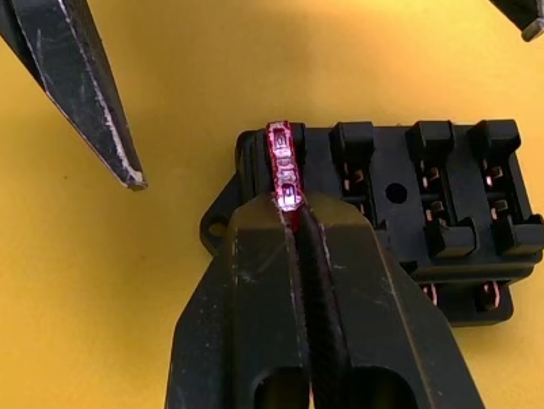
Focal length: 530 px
Is the point at <320, 233> at a shallower depth than the point at <11, 343>?
Answer:
yep
Guess how far the point at <426, 15> is from the lens. Give it in cm.
Answer:
Close to 16.6 cm.
Need depth of the point at <88, 390> from the camera. Give it in cm.
Answer:
It's 11.7 cm away.
